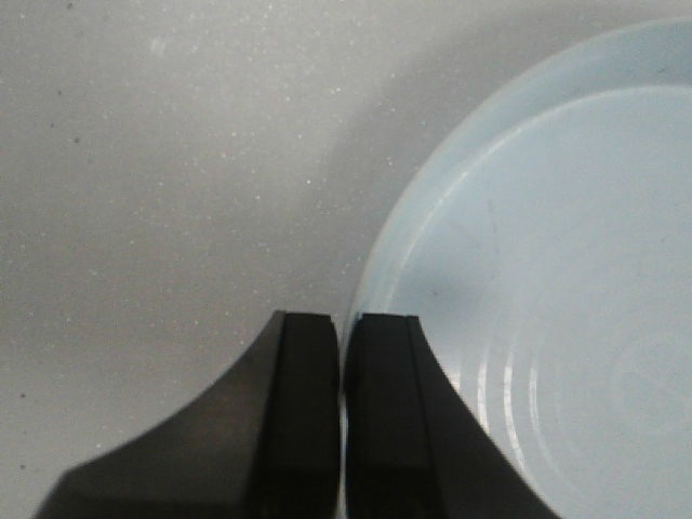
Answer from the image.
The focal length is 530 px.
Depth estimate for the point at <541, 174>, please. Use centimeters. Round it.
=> 14 cm.
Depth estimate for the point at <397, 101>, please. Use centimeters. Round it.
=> 13 cm.
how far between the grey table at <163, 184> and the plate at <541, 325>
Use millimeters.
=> 101 mm.
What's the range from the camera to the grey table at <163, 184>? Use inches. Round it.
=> 5 in.
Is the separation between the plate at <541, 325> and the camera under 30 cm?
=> Yes.
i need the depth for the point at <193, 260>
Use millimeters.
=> 131 mm.
